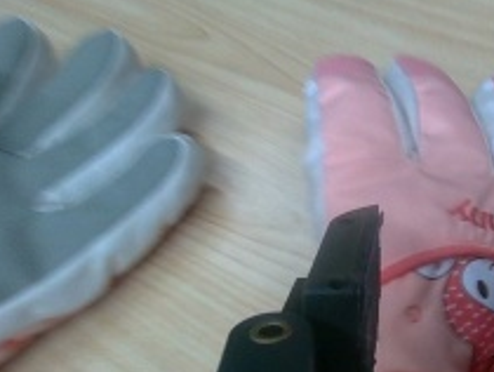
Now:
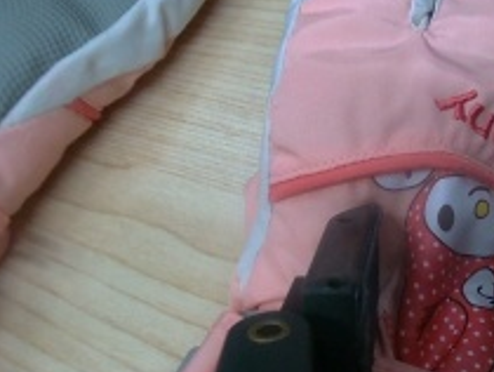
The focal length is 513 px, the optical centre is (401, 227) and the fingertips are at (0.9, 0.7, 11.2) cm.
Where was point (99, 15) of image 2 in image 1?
[46, 258]
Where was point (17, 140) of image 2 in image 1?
out of view
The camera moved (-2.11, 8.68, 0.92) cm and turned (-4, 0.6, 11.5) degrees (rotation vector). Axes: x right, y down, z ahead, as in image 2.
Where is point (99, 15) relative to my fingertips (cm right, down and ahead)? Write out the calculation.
Match in image 1: (46, 258)
Lens distortion: small
With the camera's turn undone = (46, 258) rotated by (4, -0.6, -11.5) degrees = (50, 293)
Parallax in y = 293 − 15 = 278 px
Pixels from centre = 293 − 227 = 66 px
Depth = (focal length × move down − pixels from centre × move ahead) ÷ parallax = (513 × 8.68 − 66 × 0.92) ÷ 278 = (4452.84 − 60.72) ÷ 278 = 4392.12 ÷ 278 = 15.8 cm
Right of the camera = (x − centre x) × depth ÷ focal length = (99 − 401) × 15.8 ÷ 513 = -9.3 cm
Down from the camera = (y − centre y) × depth ÷ focal length = (15 − 227) × 15.8 ÷ 513 = -6.5 cm
Offset = (right, down, depth) − fingertips = (-9.3, -6.5, 15.8) − (0.9, 0.7, 11.2) = (-10.2, -7.2, 4.6) cm
Between the fingers? no
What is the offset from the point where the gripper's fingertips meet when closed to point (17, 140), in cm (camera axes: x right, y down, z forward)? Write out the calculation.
Match in image 1: out of view, so can't triangulate
Estimated depth ≈ 14.3 cm
Right of the camera = (x − centre x) × depth ÷ focal length = (17 − 401) × 14.3 ÷ 513 = -10.7 cm
Down from the camera = (y − centre y) × depth ÷ focal length = (140 − 227) × 14.3 ÷ 513 = -2.4 cm
Offset = (right, down, depth) − fingertips = (-10.7, -2.4, 14.3) − (0.9, 0.7, 11.2) = (-11.6, -3.1, 3.1) cm
Between the fingers? no
